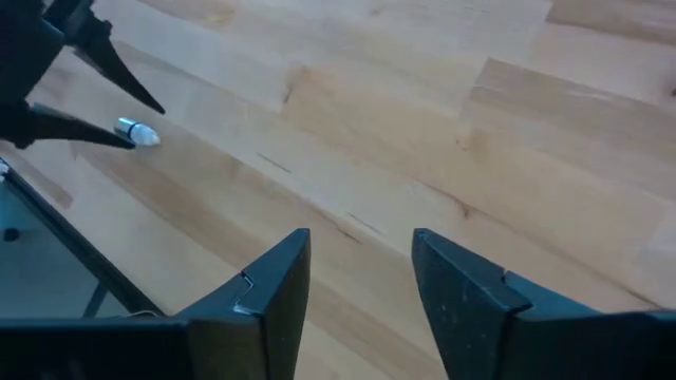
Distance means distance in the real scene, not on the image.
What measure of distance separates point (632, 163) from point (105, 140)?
350 millimetres

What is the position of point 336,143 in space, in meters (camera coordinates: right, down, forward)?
(0.000, -0.033, 0.246)

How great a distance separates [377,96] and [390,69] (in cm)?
2.1

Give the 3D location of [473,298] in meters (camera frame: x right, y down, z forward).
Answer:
(0.028, 0.022, 0.071)

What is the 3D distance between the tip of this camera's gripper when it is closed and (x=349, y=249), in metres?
0.12

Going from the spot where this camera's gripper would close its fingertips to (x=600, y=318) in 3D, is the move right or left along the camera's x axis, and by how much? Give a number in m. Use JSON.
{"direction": "right", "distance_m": 0.023}

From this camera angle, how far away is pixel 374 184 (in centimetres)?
23.1

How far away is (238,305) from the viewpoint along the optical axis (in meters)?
0.06

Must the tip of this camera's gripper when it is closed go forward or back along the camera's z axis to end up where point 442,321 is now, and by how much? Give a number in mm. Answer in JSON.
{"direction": "back", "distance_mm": 23}

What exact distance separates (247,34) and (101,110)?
0.18 metres

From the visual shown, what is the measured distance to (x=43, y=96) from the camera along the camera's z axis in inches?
15.66

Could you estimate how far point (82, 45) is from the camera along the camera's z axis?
0.767ft

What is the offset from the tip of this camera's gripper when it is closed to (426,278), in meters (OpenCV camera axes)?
(0.014, 0.006, -0.014)

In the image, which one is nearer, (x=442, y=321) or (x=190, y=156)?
(x=442, y=321)

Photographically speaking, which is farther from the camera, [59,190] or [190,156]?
[59,190]

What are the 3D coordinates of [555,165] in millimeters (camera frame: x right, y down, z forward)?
(123, -13, 193)

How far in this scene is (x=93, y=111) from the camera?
358 millimetres

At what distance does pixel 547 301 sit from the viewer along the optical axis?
0.206 feet

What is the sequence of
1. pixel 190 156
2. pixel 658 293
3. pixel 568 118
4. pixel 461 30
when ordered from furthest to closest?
pixel 190 156
pixel 461 30
pixel 568 118
pixel 658 293

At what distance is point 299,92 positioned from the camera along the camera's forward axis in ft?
0.86

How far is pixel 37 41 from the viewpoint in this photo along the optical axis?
21.3cm

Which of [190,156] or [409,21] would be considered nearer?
[409,21]

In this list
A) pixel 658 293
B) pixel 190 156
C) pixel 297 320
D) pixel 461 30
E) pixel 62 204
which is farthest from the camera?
pixel 62 204

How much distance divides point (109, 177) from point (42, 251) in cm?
11.5

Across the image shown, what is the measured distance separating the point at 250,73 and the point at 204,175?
0.09m

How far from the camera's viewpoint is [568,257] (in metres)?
0.18

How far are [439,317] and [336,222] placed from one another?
0.15 meters
